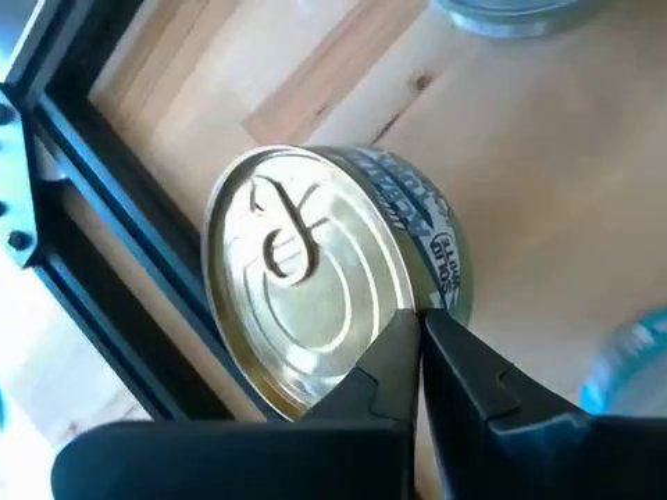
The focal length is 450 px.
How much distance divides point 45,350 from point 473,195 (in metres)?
0.24

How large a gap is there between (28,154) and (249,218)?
138mm

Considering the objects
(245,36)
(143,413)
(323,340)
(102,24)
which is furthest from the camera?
(143,413)

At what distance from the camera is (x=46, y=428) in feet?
0.92

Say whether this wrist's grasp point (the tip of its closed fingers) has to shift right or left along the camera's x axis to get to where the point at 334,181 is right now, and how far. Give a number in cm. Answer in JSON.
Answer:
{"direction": "left", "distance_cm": 2.1}

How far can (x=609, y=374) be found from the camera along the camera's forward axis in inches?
5.00

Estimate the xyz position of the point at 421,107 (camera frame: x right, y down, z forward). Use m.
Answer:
(0.032, -0.052, 0.161)

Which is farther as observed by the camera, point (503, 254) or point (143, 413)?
point (143, 413)

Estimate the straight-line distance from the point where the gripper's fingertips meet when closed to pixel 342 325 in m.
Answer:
0.03

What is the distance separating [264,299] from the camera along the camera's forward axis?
0.462 ft

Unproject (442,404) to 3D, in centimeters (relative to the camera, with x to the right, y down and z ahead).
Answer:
(2.0, 2.8, 7.9)

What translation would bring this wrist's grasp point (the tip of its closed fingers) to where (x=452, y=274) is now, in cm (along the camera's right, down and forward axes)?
(1.0, -1.4, 1.0)

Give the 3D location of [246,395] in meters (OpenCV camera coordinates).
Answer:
(-0.038, 0.064, 0.203)

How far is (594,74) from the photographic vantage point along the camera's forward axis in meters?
0.14

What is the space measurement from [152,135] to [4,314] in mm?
138

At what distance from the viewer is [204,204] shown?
209 mm

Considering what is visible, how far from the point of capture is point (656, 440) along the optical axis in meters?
0.03

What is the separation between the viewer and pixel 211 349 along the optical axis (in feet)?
0.65

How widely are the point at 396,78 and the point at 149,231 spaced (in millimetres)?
122

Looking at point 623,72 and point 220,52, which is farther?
point 220,52

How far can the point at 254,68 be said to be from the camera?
0.608ft

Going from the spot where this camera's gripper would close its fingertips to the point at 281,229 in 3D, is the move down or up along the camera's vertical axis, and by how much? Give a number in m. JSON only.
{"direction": "up", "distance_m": 0.026}

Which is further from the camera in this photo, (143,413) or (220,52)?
(143,413)

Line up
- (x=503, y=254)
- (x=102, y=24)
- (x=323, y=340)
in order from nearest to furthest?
(x=323, y=340), (x=503, y=254), (x=102, y=24)

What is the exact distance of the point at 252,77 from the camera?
187 millimetres

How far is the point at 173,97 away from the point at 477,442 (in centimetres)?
19.2

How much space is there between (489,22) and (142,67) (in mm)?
150
